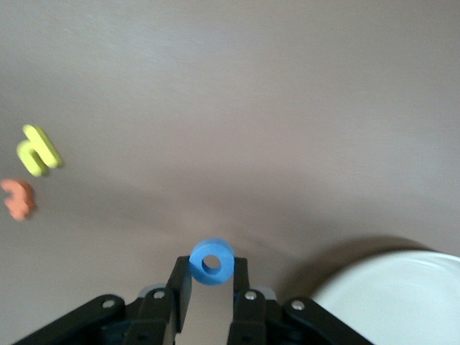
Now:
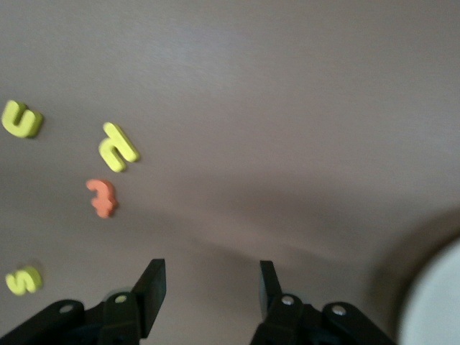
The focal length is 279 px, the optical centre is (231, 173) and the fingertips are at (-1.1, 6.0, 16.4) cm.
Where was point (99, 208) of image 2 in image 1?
[14, 210]
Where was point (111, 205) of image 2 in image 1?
[28, 208]
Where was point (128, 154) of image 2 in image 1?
[49, 159]
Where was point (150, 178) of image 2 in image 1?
[71, 185]
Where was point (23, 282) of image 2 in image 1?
out of view
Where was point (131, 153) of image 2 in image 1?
[52, 159]
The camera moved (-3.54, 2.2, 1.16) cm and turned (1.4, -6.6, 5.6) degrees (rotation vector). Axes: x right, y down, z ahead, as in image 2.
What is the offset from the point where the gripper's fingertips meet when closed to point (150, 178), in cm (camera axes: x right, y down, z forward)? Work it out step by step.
Same point in image 1: (71, 185)
Lens distortion: small
Without the rotation = (71, 185) rotated by (-1.4, 6.6, -5.6) degrees = (113, 204)
Shift in x = 113 - 150 = -37 px
Pixels from centre = 113 - 231 = -118 px
Depth = (focal length * move right - pixels from centre * move ahead) / shift = (279 * (-3.54) - (-118) * 1.16) / (-37) = (-987.66 - (-136.88)) / (-37) = -850.78 / (-37) = 23.0 cm
Right of the camera = (x - centre x) * depth / focal length = (150 - 231) * 23.0 / 279 = -6.7 cm
Down from the camera = (y - centre y) * depth / focal length = (178 - 173) * 23.0 / 279 = 0.4 cm
Offset = (right, down, depth) - fingertips = (-6.7, 0.4, 23.0) - (-1.1, 6.0, 16.4) = (-5.6, -5.6, 6.6) cm
Is that point where the fingertips would close? no
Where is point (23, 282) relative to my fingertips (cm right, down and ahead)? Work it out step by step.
Same point in image 1: out of view, so can't triangulate
Depth by eye: about 23.7 cm
Right of the camera: about -17.9 cm
Down from the camera: about 9.3 cm
Offset = (right, down, depth) - fingertips = (-17.9, 9.3, 23.7) - (-1.1, 6.0, 16.4) = (-16.8, 3.3, 7.3) cm
Is that point where the fingertips would close? no
